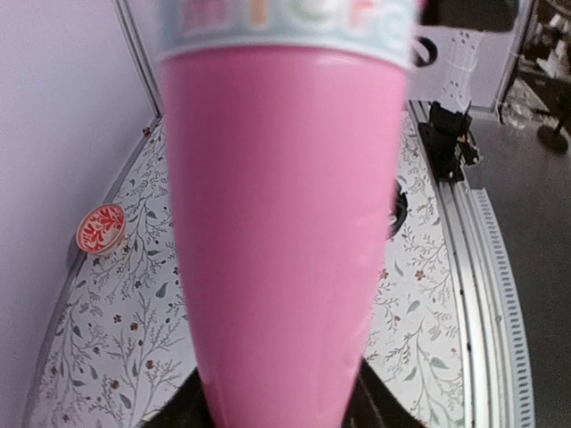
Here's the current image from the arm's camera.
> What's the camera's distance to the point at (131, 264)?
522 millimeters
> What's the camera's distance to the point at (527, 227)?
481 millimeters
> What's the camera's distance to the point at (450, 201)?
541 millimeters
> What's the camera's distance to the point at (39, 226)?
456 millimeters
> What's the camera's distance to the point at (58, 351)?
413 millimeters
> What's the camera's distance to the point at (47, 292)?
465 millimeters
